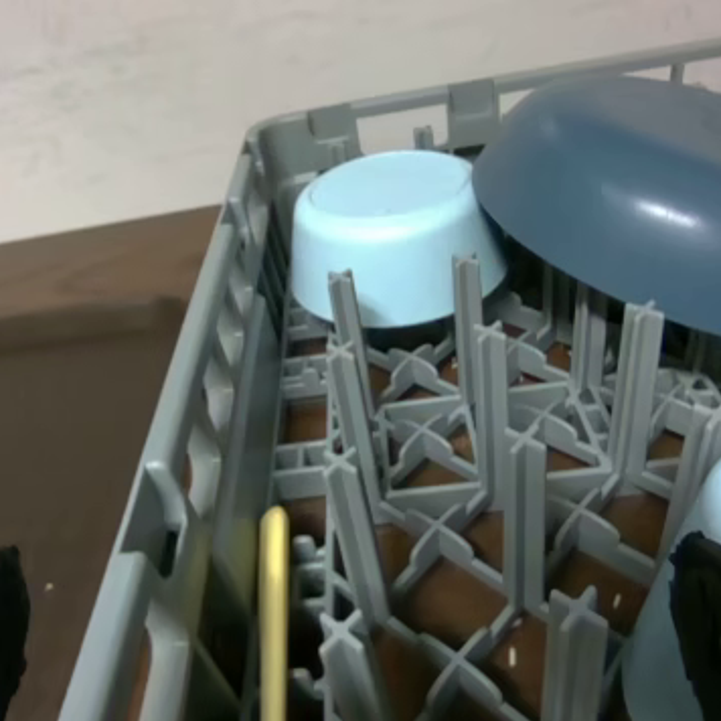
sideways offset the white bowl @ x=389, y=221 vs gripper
Looks like 23 millimetres right.
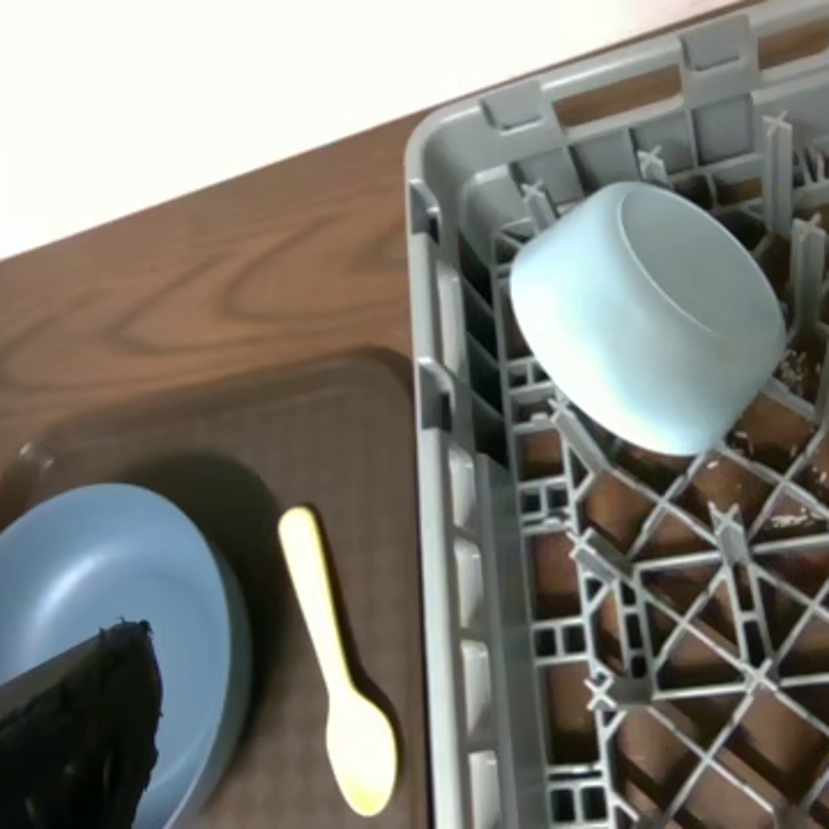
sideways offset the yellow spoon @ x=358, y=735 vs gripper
Looks like 74 millimetres left.
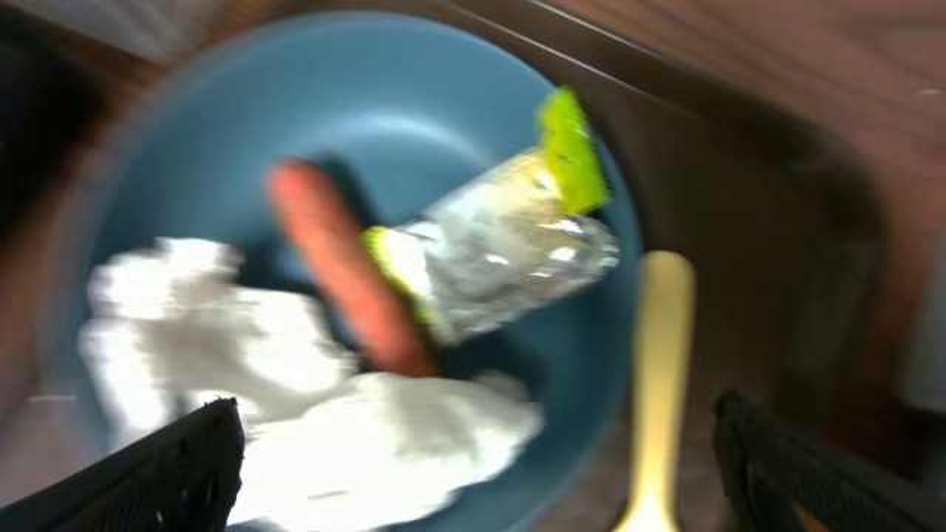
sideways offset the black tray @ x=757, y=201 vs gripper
Looks like 134 millimetres right.
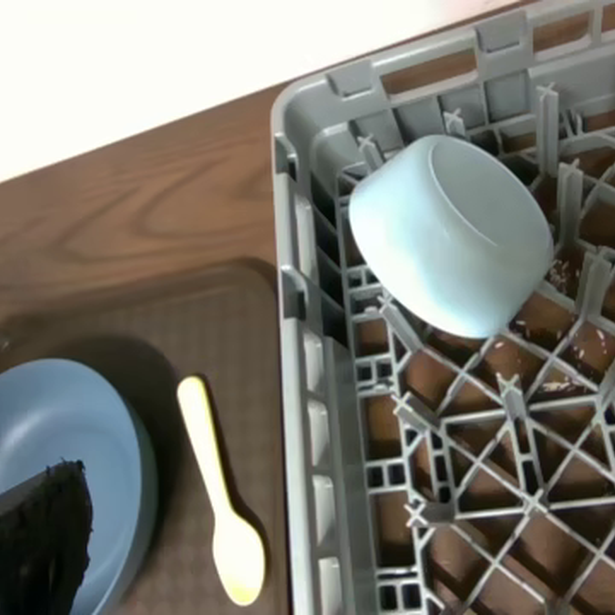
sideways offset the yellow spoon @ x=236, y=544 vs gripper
Looks like 74 millimetres left.
